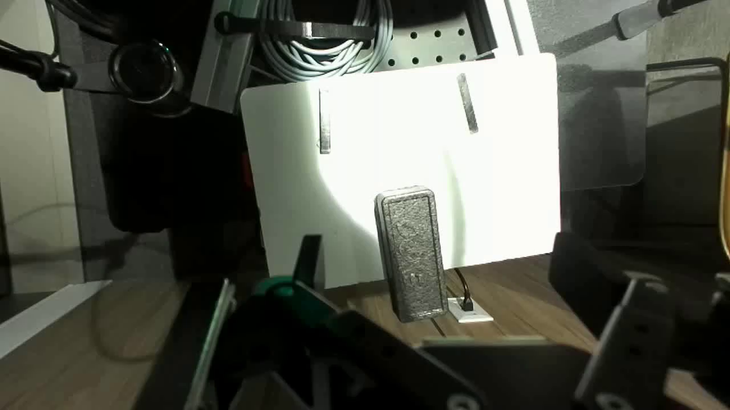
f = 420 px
Tell me if pixel (456, 314) is farther away than pixel (300, 126). (Y/N)
Answer:
Y
i need the depth for pixel (62, 22)
(Unit: mm)
Answer:
400 mm
whether pixel (68, 198) is farther from the viewer than pixel (274, 359)
(Y/N)
Answer:
Y
how far past pixel (352, 148) is pixel (581, 127), depth-wise
(Unit: mm)
Answer:
91 mm
Tell me the distance between pixel (68, 198) and pixel (300, 126). (Unit: mm)
Answer:
1204 mm
How far apart are pixel (274, 359) and pixel (581, 127) in real space, point to point, in mm?
Answer:
476 mm
